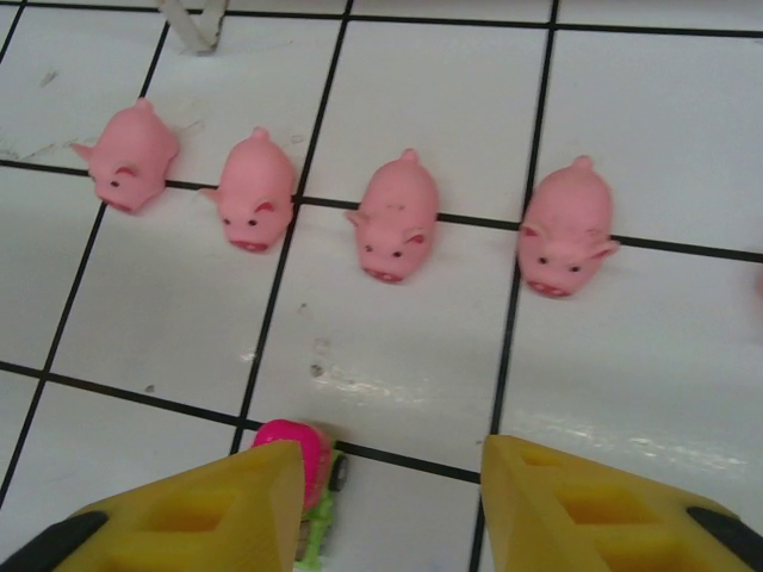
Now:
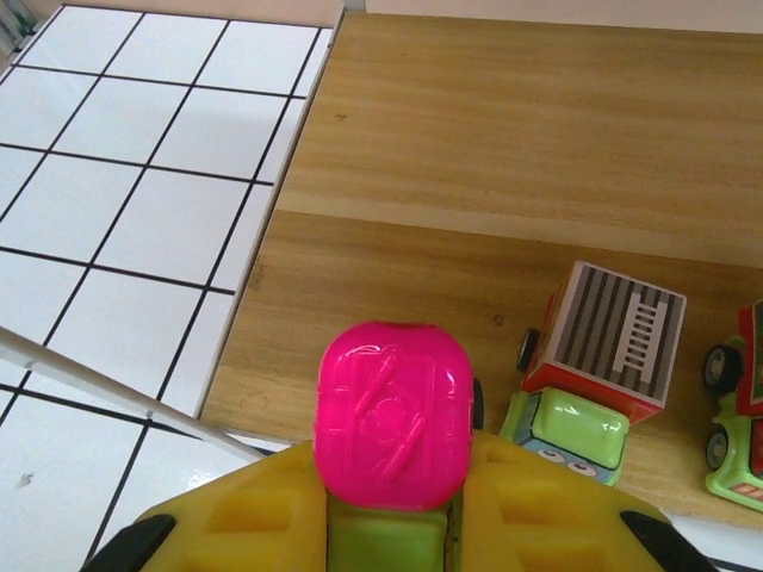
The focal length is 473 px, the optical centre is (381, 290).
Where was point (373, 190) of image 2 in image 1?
out of view
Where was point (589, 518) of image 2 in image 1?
on the gripper
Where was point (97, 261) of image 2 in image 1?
out of view
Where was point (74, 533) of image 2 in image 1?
out of view
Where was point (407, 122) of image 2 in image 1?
out of view
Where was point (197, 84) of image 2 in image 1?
out of view
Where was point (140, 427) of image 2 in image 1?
[14, 8]
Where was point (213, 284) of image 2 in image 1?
out of view
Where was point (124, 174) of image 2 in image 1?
out of view
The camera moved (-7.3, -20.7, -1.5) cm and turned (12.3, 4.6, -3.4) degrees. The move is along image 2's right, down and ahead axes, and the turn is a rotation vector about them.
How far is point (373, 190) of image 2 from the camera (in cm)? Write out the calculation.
Same point in image 1: out of view, so can't triangulate
Depth ≈ 17.4 cm
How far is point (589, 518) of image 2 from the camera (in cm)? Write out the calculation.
Same point in image 1: it moves with the camera, so can't triangulate
Depth ≈ 6.4 cm
